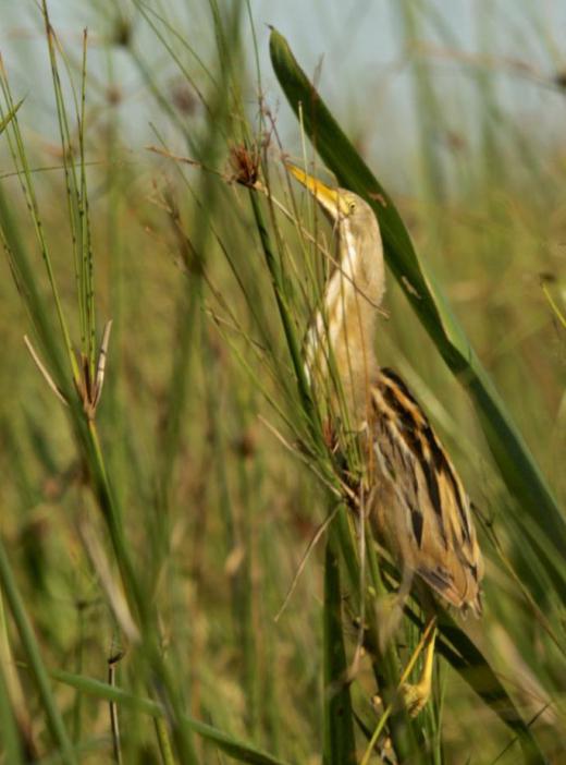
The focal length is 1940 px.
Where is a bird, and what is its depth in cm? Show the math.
Location: (391, 428)
Endpoints: (312, 175), (426, 703)
Size in the image = sqrt((426 - 312)**2 + (703 - 175)**2) = 540 px
Physical size ~ 32.0 cm
Distance = focal length * physical size / size in the image = 1940 * 32.0 / 540 = 115.0 cm
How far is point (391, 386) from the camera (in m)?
1.217
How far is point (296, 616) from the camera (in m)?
1.476
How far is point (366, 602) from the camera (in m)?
0.955
